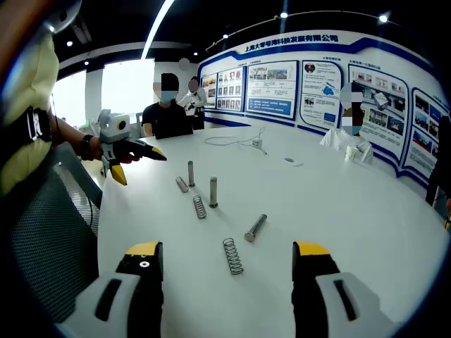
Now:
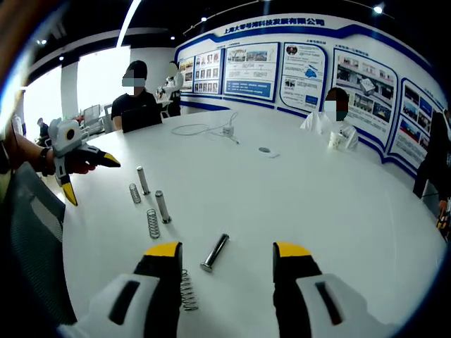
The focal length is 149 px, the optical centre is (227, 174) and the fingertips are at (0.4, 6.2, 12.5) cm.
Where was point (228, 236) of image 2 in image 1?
[266, 216]
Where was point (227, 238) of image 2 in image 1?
[265, 217]
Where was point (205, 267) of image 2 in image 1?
[249, 236]
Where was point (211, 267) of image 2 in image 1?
[254, 236]
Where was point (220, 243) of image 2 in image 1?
[261, 220]
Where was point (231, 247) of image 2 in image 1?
[268, 224]
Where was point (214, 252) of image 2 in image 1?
[256, 225]
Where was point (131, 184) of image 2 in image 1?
[177, 177]
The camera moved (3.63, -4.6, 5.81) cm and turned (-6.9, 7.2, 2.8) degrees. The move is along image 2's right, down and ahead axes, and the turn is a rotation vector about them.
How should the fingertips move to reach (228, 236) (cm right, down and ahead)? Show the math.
Match in image 1: (266, 216)
Lens distortion: small
Corrected for the turn = (266, 216) rotated by (6.9, -7.2, -2.8) degrees = (247, 195)
Shift in y = 195 - 236 = -41 px
Pixels from centre = 195 - 174 = 21 px
Depth = (focal length * move down - pixels from centre * move ahead) / shift = (149 * (-4.6) - 21 * 5.81) / (-41) = (-685.4 - 122.01) / (-41) = -807.41 / (-41) = 19.7 cm
Right of the camera: about 0.1 cm
Down from the camera: about 8.8 cm
Offset = (right, down, depth) - fingertips = (0.1, 8.8, 19.7) - (0.4, 6.2, 12.5) = (-0.3, 2.6, 7.2) cm
If I closed now, would that point be between the fingertips? no
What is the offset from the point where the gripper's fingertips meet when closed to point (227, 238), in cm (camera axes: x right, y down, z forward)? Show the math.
Match in image 1: (265, 217)
Lens distortion: small
Corrected for the turn = (265, 217) rotated by (6.9, -7.2, -2.8) degrees = (246, 196)
Shift in y = 196 - 238 = -42 px
Pixels from centre = 196 - 174 = 22 px
Depth = (focal length * move down - pixels from centre * move ahead) / shift = (149 * (-4.6) - 22 * 5.81) / (-42) = (-685.4 - 127.82) / (-42) = -813.22 / (-42) = 19.4 cm
Right of the camera: about -0.1 cm
Down from the camera: about 9.0 cm
Offset = (right, down, depth) - fingertips = (-0.1, 9.0, 19.4) - (0.4, 6.2, 12.5) = (-0.5, 2.8, 6.9) cm
If I closed now, would that point be between the fingertips? no
